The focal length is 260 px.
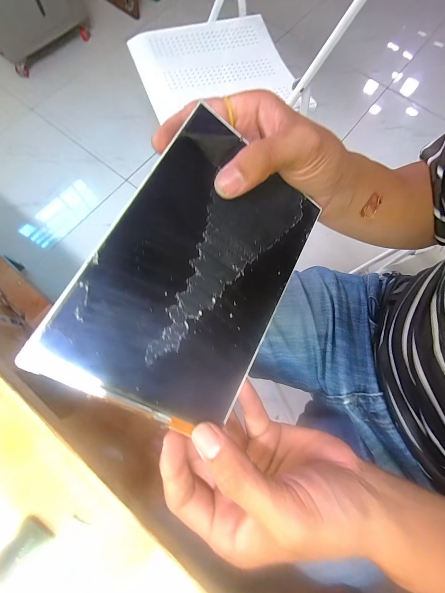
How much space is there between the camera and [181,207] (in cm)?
15.4

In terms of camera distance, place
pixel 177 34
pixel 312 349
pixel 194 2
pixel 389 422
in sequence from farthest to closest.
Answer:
1. pixel 194 2
2. pixel 177 34
3. pixel 312 349
4. pixel 389 422

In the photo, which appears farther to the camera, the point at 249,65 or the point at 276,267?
the point at 249,65

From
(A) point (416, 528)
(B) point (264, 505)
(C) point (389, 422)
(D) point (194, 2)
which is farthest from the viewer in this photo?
(D) point (194, 2)

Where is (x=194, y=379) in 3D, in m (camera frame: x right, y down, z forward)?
(-0.017, 0.049, 0.152)

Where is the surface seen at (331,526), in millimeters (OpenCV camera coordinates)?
(53, 112, 125)

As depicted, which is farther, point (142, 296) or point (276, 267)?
point (276, 267)

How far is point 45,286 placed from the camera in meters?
0.902

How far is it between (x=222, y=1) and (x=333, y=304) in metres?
0.851

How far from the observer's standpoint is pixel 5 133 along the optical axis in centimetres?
100.3

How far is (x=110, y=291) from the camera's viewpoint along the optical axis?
0.137 meters

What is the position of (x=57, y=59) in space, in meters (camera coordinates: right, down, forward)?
(-0.692, -0.993, 1.072)

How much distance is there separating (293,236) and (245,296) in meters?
0.060

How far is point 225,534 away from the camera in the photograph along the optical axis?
0.142 metres

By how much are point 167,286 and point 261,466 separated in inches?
5.29

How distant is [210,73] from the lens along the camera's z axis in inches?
26.04

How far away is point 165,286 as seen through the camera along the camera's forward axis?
14.9 cm

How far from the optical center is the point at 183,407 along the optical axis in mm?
148

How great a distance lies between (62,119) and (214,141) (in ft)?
4.141

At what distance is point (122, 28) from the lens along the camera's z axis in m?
1.153

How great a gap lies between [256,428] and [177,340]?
0.086 meters

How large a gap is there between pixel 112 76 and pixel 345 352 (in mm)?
1442

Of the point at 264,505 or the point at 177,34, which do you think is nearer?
the point at 264,505
